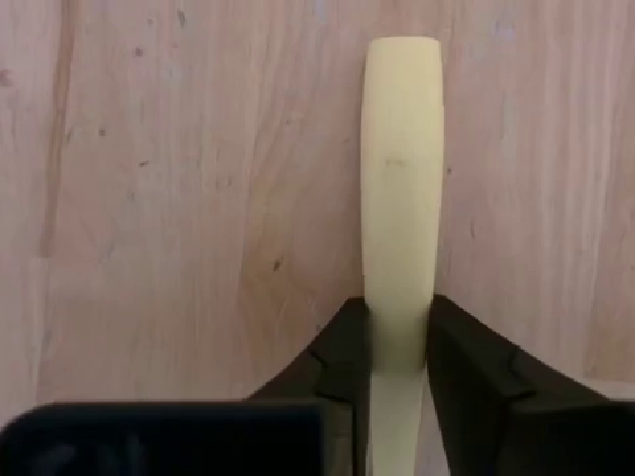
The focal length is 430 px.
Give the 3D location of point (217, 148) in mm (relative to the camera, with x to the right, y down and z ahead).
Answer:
(-20, -18, 89)

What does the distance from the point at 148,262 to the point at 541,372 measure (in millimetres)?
77

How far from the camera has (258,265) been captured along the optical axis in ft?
0.303

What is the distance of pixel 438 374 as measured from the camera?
0.085 meters

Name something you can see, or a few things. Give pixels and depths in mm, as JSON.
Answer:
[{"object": "cream-handled utensil", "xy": [400, 158], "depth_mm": 83}]

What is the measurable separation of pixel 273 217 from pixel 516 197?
0.167 feet

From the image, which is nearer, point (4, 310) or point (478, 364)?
point (478, 364)

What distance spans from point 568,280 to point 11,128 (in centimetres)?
12.0

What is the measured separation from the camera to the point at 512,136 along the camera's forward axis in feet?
0.277

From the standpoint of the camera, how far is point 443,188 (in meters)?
0.084

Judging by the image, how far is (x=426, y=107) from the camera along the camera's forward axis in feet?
0.272

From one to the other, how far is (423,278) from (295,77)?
0.049 m

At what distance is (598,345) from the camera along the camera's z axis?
8.8 cm

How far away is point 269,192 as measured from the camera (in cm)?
9.1

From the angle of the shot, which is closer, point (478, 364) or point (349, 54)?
point (478, 364)

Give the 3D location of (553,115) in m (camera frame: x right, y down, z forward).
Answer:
(0.049, -0.025, 0.084)

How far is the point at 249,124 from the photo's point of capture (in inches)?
3.50
